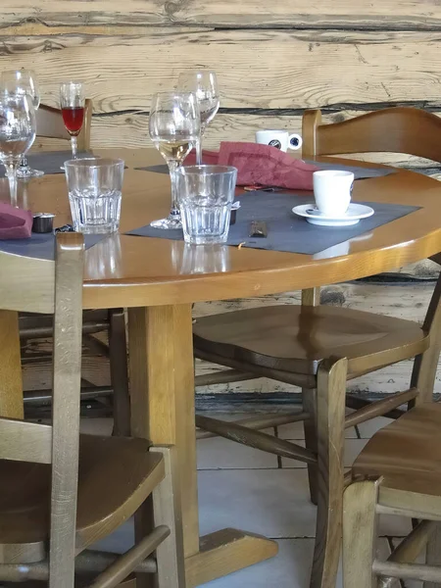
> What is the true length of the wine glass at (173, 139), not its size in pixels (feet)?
0.6 ft.
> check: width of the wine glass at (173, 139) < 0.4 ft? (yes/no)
Yes
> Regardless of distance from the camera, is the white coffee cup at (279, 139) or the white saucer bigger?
bigger is the white saucer
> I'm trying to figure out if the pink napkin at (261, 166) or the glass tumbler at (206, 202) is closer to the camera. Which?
Should be the glass tumbler.
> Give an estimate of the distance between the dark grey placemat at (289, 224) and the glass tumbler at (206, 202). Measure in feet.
approx 0.5 ft
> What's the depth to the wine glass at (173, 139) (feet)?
Roughly 6.0 ft.
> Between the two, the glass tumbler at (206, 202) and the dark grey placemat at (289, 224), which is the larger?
The dark grey placemat.
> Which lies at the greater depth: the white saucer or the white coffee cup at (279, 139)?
I'd go with the white coffee cup.
